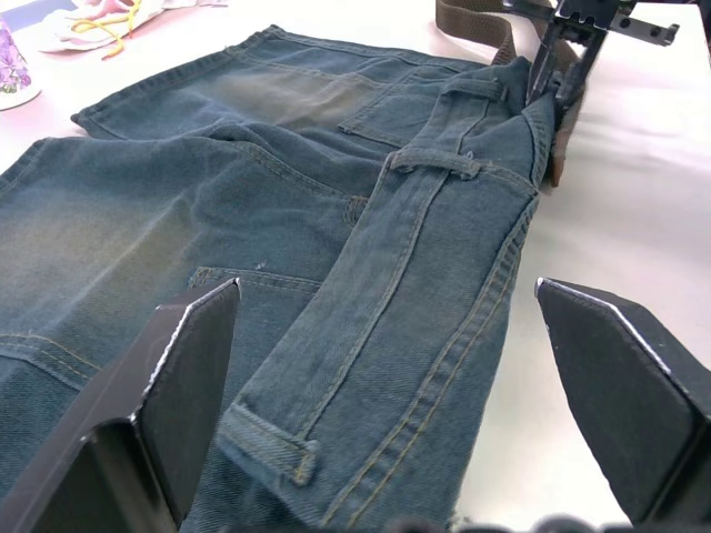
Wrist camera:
Judging by eye, the spot at pixel x=641, y=514 is 0.067 m from the camera.
Judging by eye, the spot at pixel x=624, y=257 is 0.244 m from the camera.
Judging by eye, the spot at pixel x=41, y=152 is 0.369 m from the camera.
Judging by eye, the spot at pixel x=44, y=254 is 0.283 m from the camera.
Judging by eye, the spot at pixel x=67, y=103 is 0.456 m from the camera.
Judging by eye, the spot at pixel x=132, y=481 is 0.060 m from the camera.
The range from the camera to the spot at pixel x=578, y=208 is 0.276 m.
From the spot at pixel x=67, y=103 to the spot at pixel x=641, y=514 it is 0.564 m.
